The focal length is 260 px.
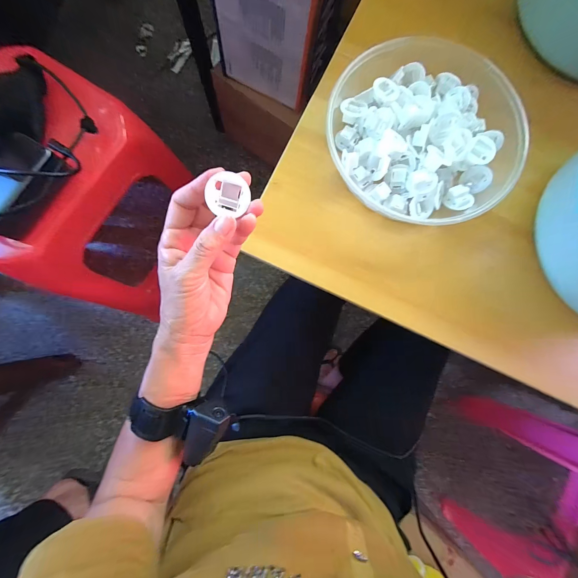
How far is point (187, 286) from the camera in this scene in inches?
8.11

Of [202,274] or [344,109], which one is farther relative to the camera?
[344,109]

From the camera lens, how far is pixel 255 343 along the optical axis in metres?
0.440

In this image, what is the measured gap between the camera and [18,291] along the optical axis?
764 millimetres

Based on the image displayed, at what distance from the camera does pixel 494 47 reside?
40.3 centimetres

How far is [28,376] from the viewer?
0.649 m

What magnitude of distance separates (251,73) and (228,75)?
0.068m

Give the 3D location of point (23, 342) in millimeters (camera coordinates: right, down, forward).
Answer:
(-789, 159, 775)

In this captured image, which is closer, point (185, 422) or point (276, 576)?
point (276, 576)

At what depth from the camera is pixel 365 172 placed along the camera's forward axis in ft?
1.030

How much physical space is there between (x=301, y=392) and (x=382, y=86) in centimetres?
45.2

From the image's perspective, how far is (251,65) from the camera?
1.955ft

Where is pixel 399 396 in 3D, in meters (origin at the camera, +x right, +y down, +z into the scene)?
(0.196, 0.192, 0.464)

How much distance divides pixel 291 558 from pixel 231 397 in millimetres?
237

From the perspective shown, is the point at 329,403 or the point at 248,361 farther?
the point at 329,403

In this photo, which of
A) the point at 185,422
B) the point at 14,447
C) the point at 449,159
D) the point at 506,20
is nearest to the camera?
the point at 185,422

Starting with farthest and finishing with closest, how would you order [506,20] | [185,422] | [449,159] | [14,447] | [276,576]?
1. [14,447]
2. [506,20]
3. [449,159]
4. [185,422]
5. [276,576]

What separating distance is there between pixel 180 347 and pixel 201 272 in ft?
0.259

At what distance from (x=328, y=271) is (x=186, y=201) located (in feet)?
0.595

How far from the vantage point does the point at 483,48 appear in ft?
1.359

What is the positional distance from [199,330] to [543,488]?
3.777 ft

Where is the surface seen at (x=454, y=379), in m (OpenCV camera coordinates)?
(0.539, 0.297, 0.850)

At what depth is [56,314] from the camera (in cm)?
78.7
